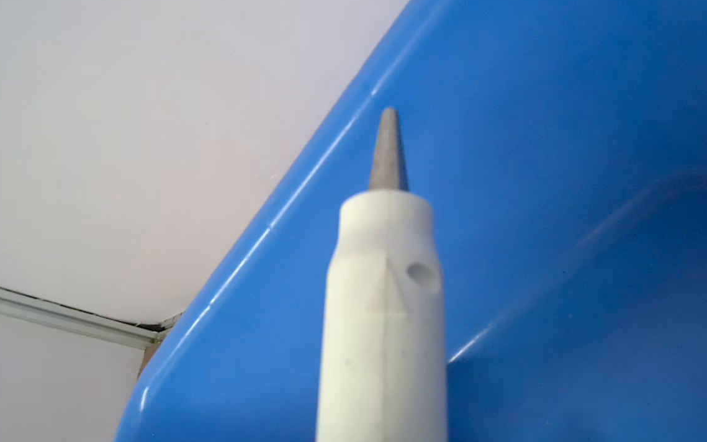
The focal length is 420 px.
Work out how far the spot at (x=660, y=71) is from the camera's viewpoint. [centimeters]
13.7cm or so.
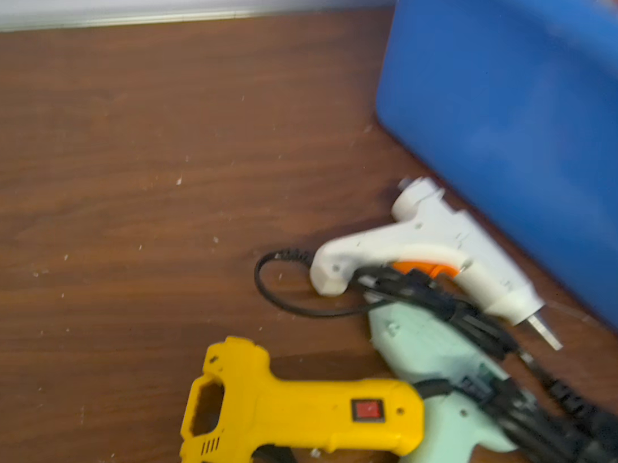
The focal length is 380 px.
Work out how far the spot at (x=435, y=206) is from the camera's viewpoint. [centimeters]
26.8cm or so.
